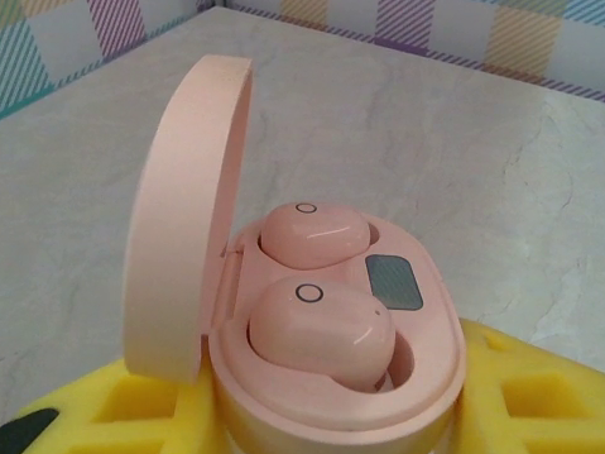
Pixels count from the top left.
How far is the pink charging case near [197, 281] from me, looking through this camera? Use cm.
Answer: 5
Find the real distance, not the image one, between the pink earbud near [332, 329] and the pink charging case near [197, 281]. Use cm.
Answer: 2
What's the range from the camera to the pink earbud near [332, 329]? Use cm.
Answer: 6
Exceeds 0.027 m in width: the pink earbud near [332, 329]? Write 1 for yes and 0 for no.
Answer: 0
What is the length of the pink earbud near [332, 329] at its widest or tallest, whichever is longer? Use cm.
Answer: 2
